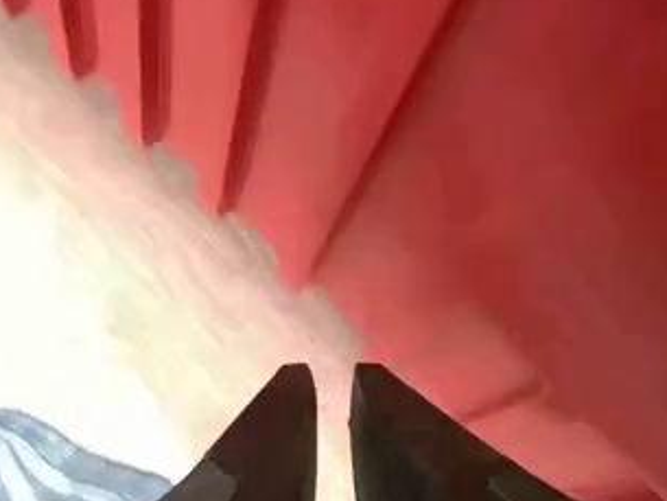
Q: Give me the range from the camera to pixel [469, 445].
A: Approximately 0.077 meters.
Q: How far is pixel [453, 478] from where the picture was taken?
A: Approximately 0.070 meters.
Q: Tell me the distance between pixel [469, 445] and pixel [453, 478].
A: Approximately 0.008 meters.
